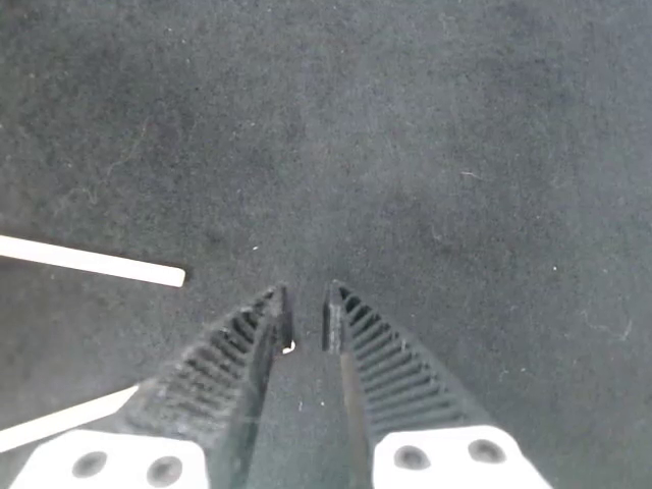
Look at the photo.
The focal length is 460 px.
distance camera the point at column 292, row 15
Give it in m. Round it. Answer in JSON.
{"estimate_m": 0.17}

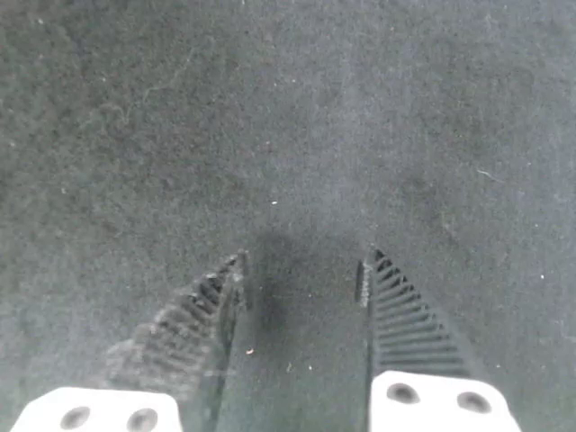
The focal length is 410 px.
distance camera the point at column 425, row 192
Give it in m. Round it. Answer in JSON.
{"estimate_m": 0.16}

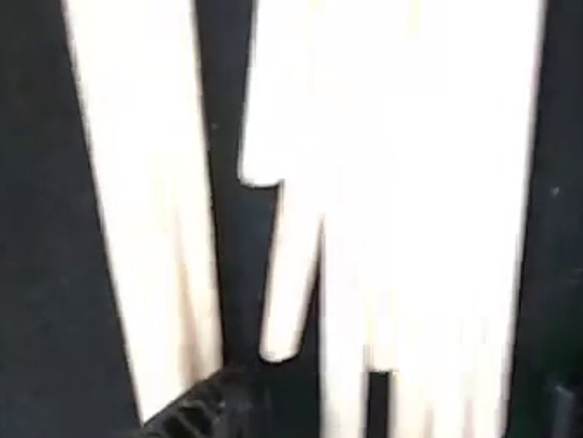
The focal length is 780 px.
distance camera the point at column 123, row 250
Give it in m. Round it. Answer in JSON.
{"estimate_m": 0.11}

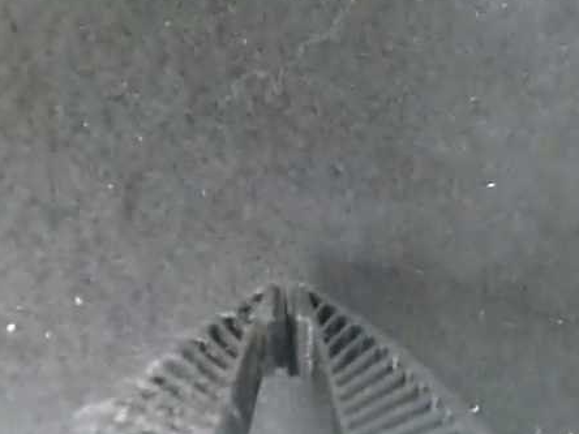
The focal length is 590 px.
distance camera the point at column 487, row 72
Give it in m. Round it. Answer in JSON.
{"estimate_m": 0.14}

